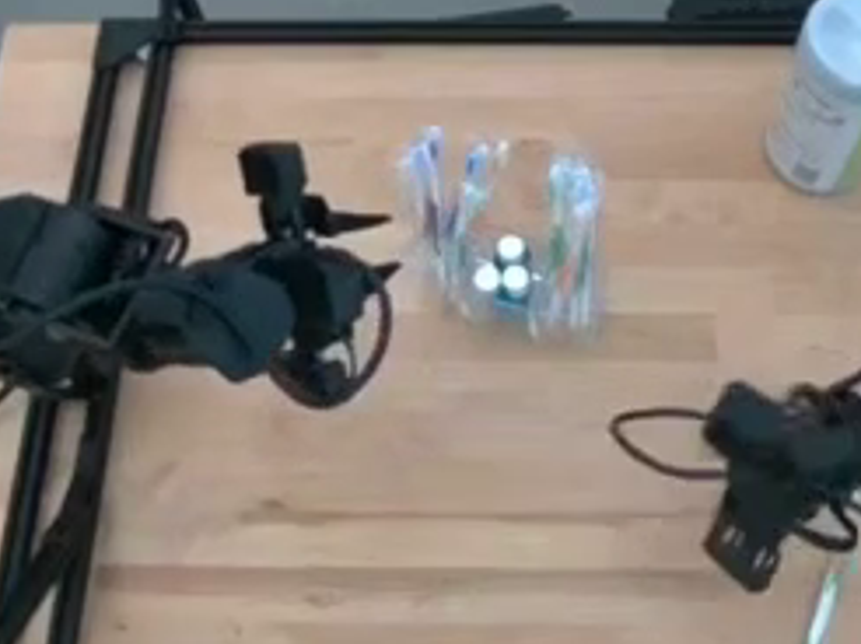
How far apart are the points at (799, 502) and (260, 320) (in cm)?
35.5
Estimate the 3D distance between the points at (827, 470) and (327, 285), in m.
0.337
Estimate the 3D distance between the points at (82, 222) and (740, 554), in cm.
48.9
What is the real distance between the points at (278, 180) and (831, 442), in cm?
39.2
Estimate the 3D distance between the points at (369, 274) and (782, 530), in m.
0.362
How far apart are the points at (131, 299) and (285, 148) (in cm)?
13.8
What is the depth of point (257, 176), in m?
0.735
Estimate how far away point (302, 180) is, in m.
0.726
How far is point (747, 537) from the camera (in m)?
0.795
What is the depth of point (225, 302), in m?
0.621
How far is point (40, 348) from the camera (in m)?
0.897
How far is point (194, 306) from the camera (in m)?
0.608
